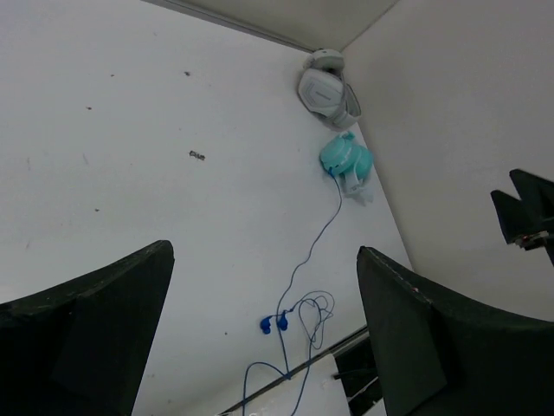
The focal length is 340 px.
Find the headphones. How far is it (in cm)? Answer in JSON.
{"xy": [325, 94], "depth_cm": 78.7}
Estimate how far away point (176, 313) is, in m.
0.47
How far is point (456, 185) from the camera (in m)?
0.82
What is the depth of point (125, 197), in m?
0.47
